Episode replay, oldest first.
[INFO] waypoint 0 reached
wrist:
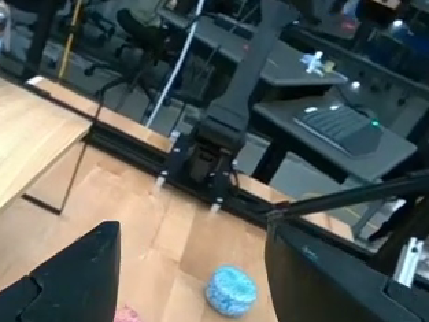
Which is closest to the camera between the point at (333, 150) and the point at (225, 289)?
Pretty sure it's the point at (225, 289).
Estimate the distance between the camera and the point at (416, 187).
Estimated at 74.9cm.
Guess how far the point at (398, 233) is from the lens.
Its depth is about 79.8cm.
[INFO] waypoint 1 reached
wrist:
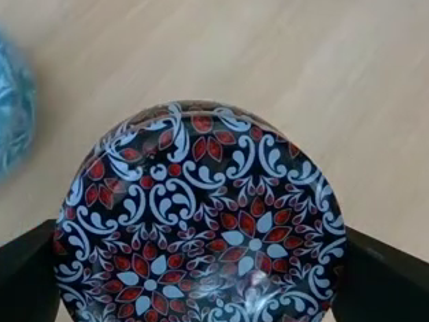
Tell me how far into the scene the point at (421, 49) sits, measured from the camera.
It's 17.4cm away.
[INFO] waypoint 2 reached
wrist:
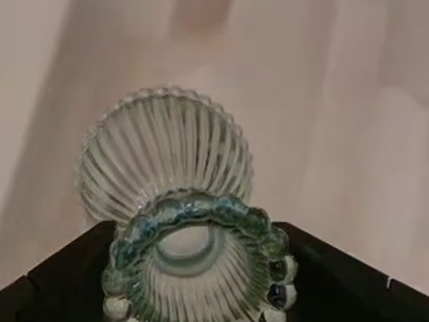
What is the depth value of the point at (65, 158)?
Somewhere near 35.4cm.
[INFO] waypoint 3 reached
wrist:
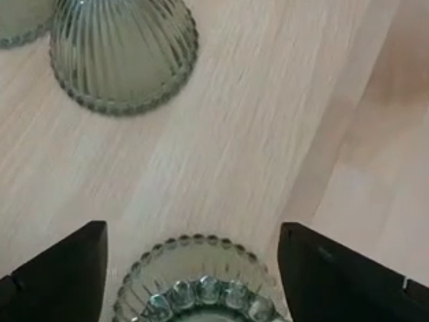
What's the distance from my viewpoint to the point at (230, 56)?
20.9cm or so.
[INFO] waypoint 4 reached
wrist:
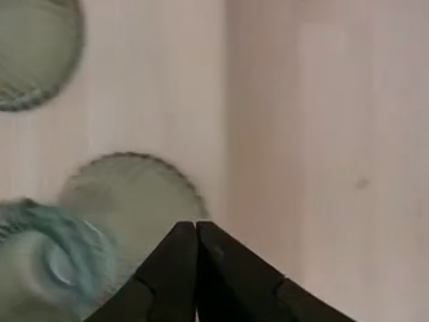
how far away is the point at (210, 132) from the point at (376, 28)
Close to 19.4cm.
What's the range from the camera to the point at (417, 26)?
Looks like 32.1cm.
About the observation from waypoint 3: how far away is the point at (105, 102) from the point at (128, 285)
That's roughly 7.9cm.
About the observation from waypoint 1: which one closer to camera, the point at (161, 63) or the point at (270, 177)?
The point at (270, 177) is nearer.
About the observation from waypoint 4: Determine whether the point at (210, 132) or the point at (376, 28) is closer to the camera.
The point at (210, 132) is nearer the lens.
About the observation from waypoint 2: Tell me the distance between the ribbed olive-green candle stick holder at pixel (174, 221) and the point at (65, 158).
Roughly 29.2cm.
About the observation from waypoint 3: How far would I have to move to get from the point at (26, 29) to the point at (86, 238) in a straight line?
~14.4cm
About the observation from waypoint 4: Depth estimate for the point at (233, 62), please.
Its depth is about 33.2cm.
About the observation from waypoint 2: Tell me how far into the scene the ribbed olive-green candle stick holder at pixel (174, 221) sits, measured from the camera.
The ribbed olive-green candle stick holder at pixel (174, 221) sits about 8.6cm away.
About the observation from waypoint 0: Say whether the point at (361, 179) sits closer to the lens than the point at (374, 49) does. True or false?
true
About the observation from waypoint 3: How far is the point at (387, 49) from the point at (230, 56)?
21.4cm or so.
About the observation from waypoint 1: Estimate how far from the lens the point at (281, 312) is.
The depth is 9.7cm.
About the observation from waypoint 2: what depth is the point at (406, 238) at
Around 38.5cm.
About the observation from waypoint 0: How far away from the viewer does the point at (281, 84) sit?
It's 124.5cm away.
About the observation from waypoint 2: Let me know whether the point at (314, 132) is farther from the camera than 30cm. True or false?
true
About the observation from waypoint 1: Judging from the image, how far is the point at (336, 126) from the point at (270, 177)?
Roughly 9.0cm in a straight line.
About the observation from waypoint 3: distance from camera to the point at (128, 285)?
Estimated at 17.7cm.
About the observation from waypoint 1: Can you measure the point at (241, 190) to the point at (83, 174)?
Around 3.1cm.
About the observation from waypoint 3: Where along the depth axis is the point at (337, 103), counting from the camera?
I'd say 36.2cm.
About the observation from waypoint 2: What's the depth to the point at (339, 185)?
It's roughly 38.5cm from the lens.
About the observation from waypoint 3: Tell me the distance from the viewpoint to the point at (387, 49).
Approximately 37.5cm.
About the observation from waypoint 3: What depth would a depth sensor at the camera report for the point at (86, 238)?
Estimated at 8.9cm.
